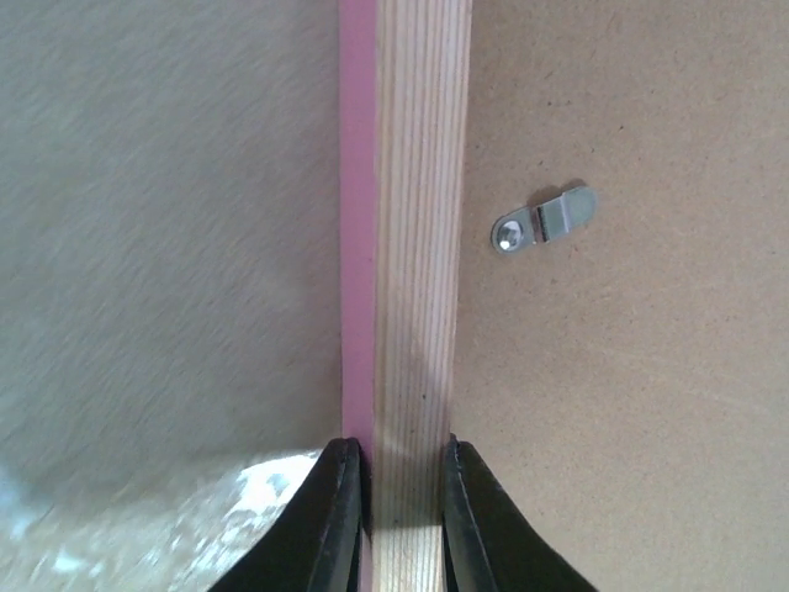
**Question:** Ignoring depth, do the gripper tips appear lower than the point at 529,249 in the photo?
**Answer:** Yes.

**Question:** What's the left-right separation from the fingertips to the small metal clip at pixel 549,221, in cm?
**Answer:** 3.1 cm right.

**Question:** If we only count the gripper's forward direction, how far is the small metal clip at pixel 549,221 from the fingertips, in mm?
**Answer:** 29 mm ahead.

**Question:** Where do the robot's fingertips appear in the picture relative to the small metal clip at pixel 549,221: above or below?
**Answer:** The robot's fingertips appear below the small metal clip at pixel 549,221 in the picture.

